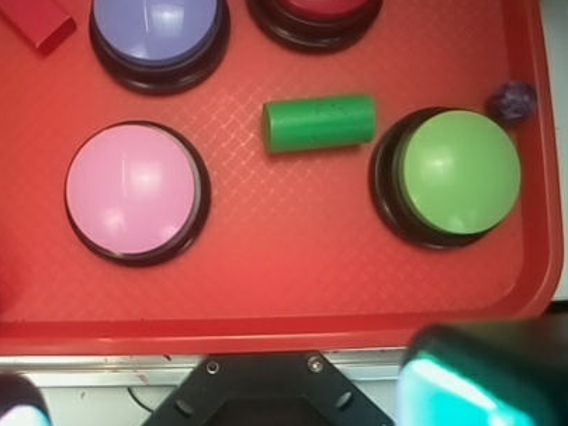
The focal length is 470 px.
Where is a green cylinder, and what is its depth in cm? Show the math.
Pixel: (321, 123)
Edges: (264, 129), (376, 118)
Size in the image = √((376 − 264)² + (129 − 118)²) = 113 px
True size ≈ 6.4 cm
Depth = focal length × true size / size in the image = 470 × 6.4 / 113 = 26.6 cm
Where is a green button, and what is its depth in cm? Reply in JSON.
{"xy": [456, 172], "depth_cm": 25.3}
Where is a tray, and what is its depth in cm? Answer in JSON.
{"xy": [13, 270], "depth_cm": 28.1}
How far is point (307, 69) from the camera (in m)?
0.29
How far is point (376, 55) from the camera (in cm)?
29.3
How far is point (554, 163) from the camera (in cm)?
27.4
